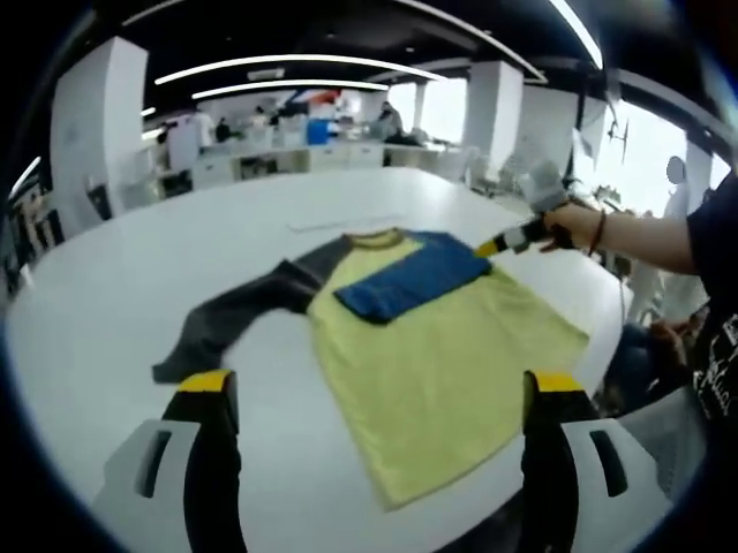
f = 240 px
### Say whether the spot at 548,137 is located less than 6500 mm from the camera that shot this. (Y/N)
Y

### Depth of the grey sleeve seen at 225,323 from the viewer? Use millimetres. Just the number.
267

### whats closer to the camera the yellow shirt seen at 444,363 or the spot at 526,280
yellow shirt seen at 444,363

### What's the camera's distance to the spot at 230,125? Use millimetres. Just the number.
4597

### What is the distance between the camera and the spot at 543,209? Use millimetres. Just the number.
300

